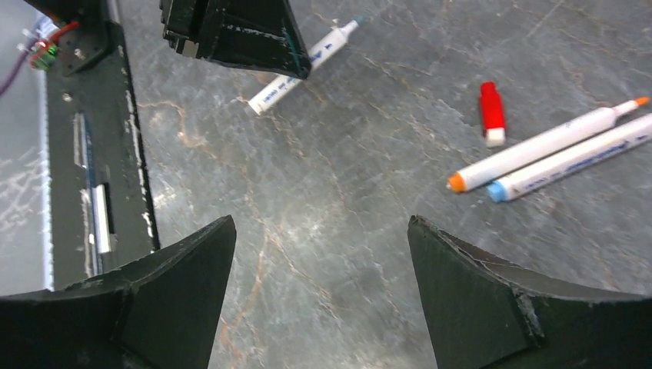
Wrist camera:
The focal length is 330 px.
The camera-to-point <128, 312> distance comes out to 69 mm.
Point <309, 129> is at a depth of 256 mm.
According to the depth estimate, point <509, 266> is 89 mm from the camera.
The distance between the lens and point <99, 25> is 380 mm.
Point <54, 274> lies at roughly 305 mm from the camera.
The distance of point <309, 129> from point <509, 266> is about 189 mm.
